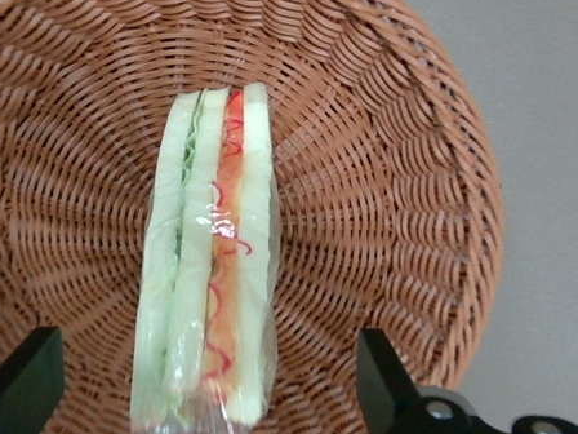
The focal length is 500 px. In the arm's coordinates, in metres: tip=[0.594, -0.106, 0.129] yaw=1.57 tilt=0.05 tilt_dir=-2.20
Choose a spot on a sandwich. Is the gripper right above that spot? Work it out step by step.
Sandwich: at (210, 271)
Where the gripper would land: (220, 309)
Gap right in the picture ≈ -0.004 m
Gap up in the picture ≈ 0.012 m
Picture right, in the arm's axes = (cos(yaw), sin(yaw)) = (cos(1.57), sin(1.57)) = (0.001, 1.000)
Picture up, in the arm's axes = (-sin(yaw), cos(yaw)) = (-1.000, 0.001)
Move = gap right × picture right + gap up × picture up = -0.004 × (0.001, 1.000) + 0.012 × (-1.000, 0.001) = (-0.012, -0.004) m
New position = tip + move = (0.594, -0.106) + (-0.012, -0.004) = (0.582, -0.110) m
Length of the move = √((-0.012)² + (-0.004)²) = 0.013 m
Lined up (within 0.02 m)? 0.013 < 0.02, so yes
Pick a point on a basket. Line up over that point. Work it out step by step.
Basket: at (4, 116)
Where the gripper would land: (220, 309)
Gap right in the picture ≈ -0.121 m
Gap up in the picture ≈ 0.069 m
Picture right, in the arm's axes = (cos(yaw), sin(yaw)) = (cos(1.57), sin(1.57)) = (0.001, 1.000)
Picture up, in the arm's axes = (-sin(yaw), cos(yaw)) = (-1.000, 0.001)
Move = gap right × picture right + gap up × picture up = -0.121 × (0.001, 1.000) + 0.069 × (-1.000, 0.001) = (-0.069, -0.121) m
New position = tip + move = (0.594, -0.106) + (-0.069, -0.121) = (0.525, -0.227) m
Length of the move = √((-0.069)² + (-0.121)²) = 0.139 m
Already lined up (within 0.02 m)? 0.139 ≥ 0.02, so no
